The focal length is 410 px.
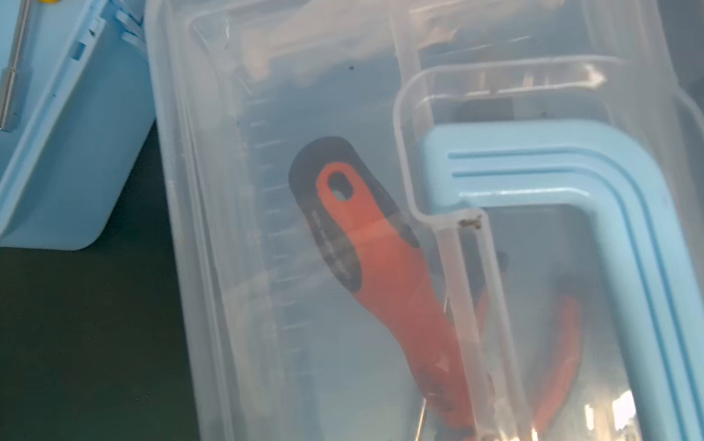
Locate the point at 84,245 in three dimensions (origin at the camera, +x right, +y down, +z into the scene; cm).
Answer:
(-14.3, 1.3, 22.3)

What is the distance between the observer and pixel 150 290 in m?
0.230

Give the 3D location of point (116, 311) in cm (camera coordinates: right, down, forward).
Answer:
(-13.2, 4.8, 23.0)

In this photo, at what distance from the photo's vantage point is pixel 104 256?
236 millimetres

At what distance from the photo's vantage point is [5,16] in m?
0.265

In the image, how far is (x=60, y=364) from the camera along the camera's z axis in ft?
0.753

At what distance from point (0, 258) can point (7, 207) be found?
0.337 feet

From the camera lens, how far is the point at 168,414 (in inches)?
8.61

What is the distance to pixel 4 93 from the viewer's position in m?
0.245

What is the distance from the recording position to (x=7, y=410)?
0.229m

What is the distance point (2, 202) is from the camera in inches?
6.61

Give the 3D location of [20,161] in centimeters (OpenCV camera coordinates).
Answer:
(-13.3, -2.2, 16.9)

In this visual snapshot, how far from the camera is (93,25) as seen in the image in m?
0.175
